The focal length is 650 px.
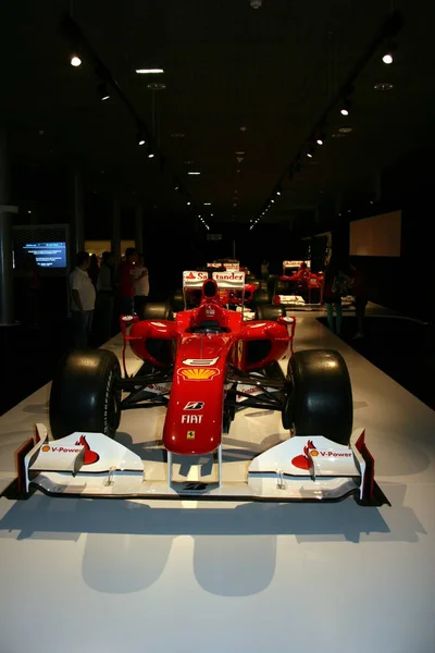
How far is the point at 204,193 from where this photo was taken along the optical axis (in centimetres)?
2339

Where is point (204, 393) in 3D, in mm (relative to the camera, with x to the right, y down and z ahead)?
(-76, 405, 3916)

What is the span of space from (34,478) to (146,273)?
9.24 meters

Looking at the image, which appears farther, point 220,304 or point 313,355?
point 220,304

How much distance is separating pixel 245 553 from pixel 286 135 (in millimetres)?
10117

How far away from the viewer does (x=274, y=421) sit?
5738 mm

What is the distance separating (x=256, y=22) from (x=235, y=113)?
156 inches

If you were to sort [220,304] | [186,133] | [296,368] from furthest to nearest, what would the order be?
[186,133], [220,304], [296,368]

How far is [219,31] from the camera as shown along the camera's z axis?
6.58 metres

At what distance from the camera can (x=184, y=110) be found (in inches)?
398

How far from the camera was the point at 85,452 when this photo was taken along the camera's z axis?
3809 millimetres

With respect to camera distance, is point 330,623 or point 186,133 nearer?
point 330,623

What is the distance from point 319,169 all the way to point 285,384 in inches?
510

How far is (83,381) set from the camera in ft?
14.0

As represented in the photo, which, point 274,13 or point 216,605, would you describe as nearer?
point 216,605

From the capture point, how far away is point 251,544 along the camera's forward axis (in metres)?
3.40

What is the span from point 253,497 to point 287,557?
0.34 m

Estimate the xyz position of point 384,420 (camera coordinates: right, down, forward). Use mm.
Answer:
(1478, 833, 5719)

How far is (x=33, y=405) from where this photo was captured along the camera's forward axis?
6199 millimetres

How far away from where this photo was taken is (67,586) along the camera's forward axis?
9.84 ft

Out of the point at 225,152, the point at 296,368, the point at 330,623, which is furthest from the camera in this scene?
the point at 225,152

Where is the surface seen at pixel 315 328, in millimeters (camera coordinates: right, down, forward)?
(1869, 31, 12266)

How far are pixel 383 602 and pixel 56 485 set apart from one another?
6.03ft
